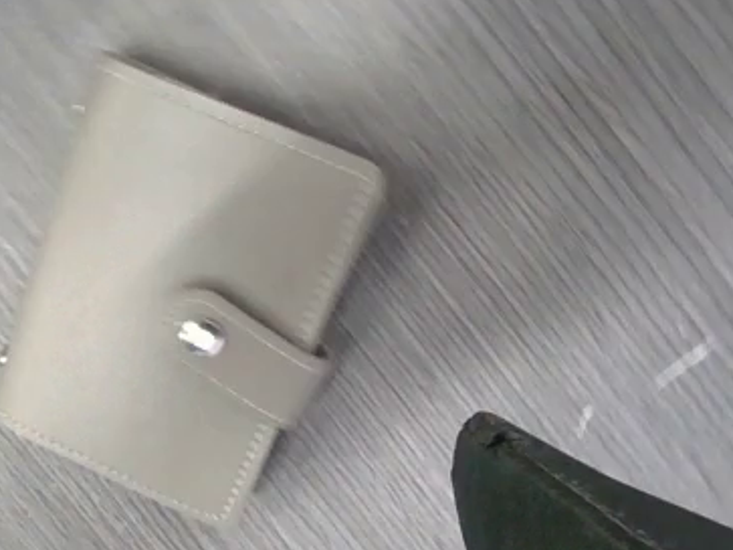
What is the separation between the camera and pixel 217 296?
215 millimetres

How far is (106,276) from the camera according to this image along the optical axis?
0.714 feet

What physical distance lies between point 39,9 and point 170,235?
0.225 ft

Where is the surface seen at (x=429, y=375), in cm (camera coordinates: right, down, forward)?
(1.5, 2.6, 22.9)

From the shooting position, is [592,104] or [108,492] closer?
[592,104]

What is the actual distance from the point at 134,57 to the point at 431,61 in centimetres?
7.3

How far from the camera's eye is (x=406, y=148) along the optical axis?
0.709 feet

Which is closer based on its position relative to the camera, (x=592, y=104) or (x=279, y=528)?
(x=592, y=104)

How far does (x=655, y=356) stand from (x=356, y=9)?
0.109 m

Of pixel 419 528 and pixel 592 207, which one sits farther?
pixel 419 528

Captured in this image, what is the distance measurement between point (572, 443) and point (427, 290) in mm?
53

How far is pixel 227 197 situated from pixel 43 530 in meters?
0.126

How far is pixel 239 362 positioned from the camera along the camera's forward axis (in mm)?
217

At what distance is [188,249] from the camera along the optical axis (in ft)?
0.702

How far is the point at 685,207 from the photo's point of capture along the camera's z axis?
213 mm

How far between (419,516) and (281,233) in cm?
8.7

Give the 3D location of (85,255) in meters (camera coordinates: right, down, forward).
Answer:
(-0.072, -0.005, 0.217)

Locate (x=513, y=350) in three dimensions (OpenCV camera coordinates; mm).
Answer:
(35, 19, 226)

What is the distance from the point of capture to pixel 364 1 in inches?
8.22

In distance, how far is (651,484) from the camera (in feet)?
0.754

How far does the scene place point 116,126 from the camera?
0.211 metres
